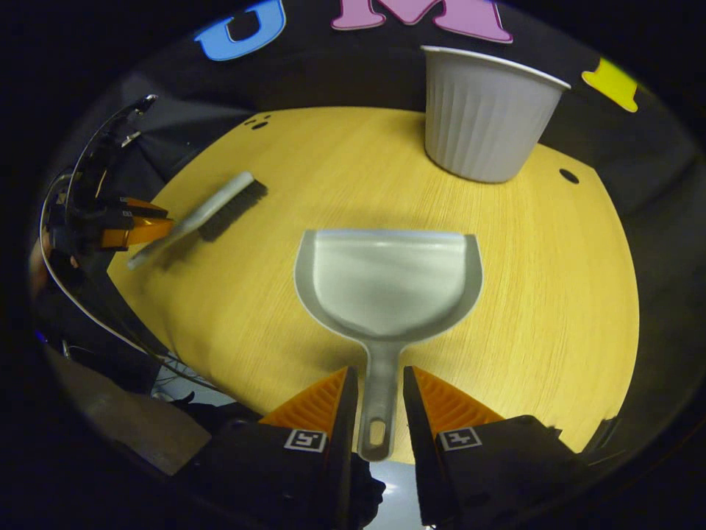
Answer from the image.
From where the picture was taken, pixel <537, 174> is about 12 in away.
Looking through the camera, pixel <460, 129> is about 9 in away.
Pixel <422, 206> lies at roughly 12 in from the camera.
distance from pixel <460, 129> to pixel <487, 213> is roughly 6 in
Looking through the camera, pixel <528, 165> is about 13 in away.
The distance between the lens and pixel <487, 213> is 11 in.
